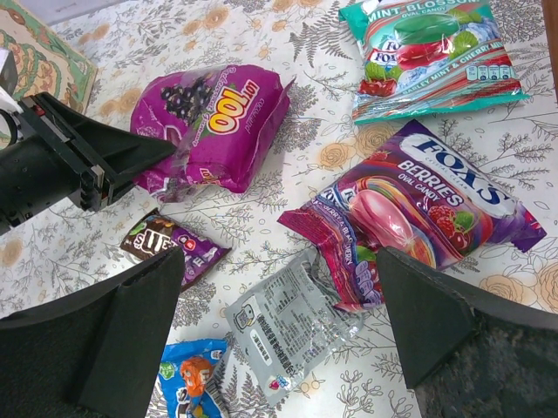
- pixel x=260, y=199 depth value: 0.340 metres
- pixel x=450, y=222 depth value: 0.215 metres
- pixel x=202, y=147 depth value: 0.288 metres
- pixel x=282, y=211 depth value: 0.326 metres
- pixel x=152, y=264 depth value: 0.118 metres
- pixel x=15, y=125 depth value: 0.285 metres
